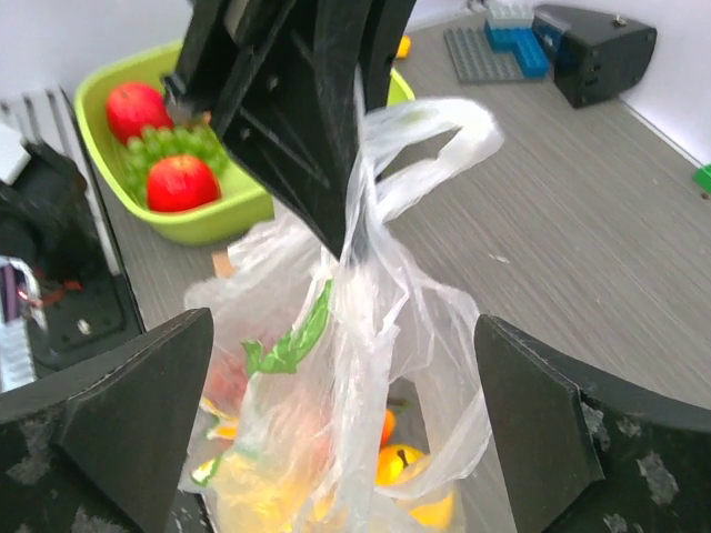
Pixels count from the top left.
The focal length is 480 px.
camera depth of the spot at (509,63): 0.728 metres
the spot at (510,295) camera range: 0.517 metres
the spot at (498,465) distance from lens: 0.422 metres
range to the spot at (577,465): 0.084 metres
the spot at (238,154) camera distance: 0.203 metres
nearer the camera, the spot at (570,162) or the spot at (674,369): The spot at (674,369)
